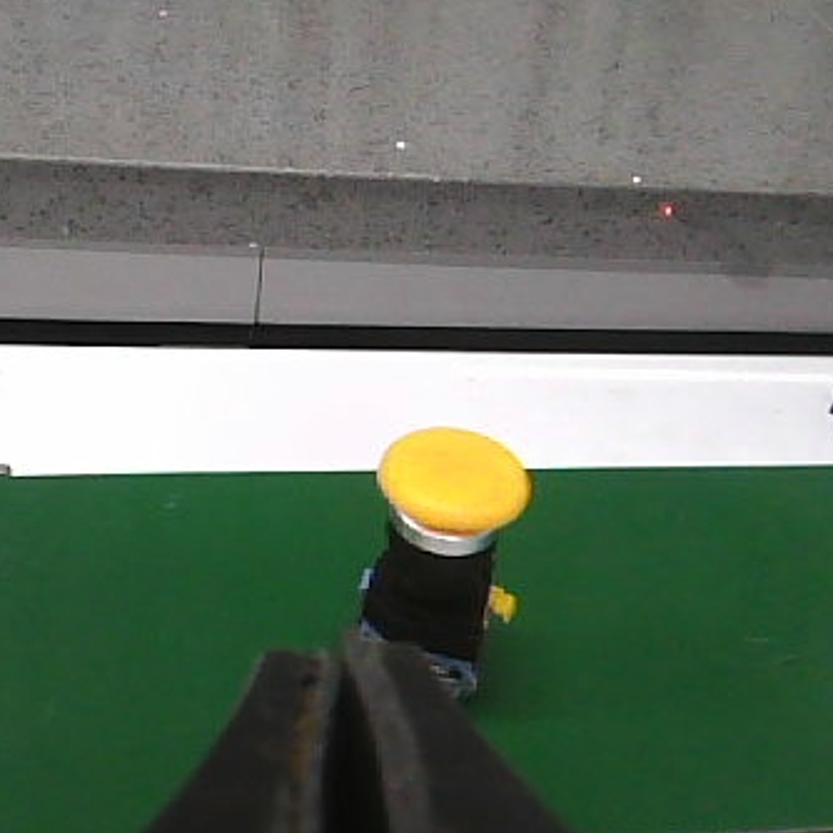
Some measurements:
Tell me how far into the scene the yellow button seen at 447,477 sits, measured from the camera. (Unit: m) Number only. 0.311
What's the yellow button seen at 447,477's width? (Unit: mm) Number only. 37
